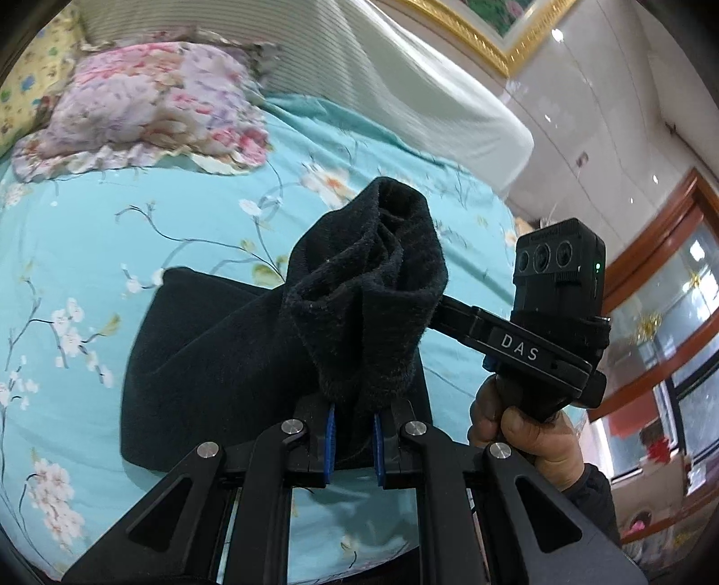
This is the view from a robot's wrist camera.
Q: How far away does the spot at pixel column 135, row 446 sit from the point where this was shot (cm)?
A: 14.0 centimetres
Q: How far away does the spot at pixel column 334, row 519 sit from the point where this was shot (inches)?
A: 7.1 inches
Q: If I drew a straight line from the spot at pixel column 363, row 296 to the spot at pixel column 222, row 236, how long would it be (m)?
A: 0.269 metres
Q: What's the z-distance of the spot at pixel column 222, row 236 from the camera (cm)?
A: 29.0 centimetres
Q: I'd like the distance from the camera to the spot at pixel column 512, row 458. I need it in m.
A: 0.061 metres
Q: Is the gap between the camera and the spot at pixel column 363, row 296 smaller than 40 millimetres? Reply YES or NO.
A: NO
